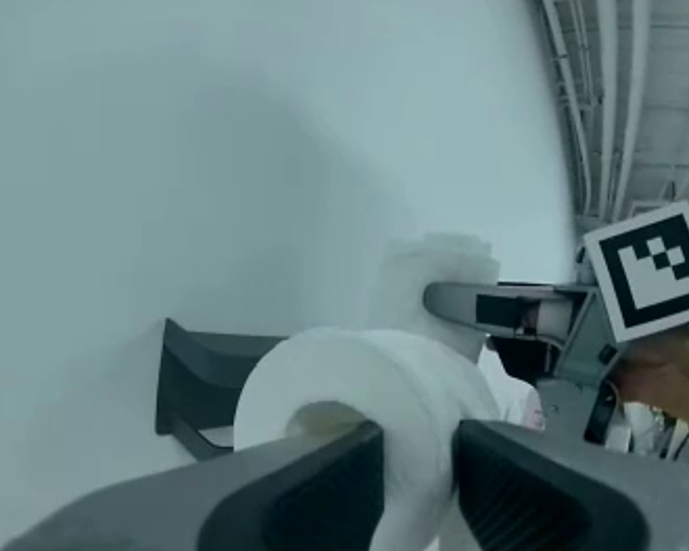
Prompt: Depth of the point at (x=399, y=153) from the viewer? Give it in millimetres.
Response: 418

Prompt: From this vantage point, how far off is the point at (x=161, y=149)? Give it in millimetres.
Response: 210

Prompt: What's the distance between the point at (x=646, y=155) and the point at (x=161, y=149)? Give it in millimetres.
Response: 3272

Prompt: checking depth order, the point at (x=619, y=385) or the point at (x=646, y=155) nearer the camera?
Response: point at (x=619, y=385)

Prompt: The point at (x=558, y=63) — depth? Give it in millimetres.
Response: 1188

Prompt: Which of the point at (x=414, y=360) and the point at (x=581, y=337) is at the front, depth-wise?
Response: point at (x=414, y=360)

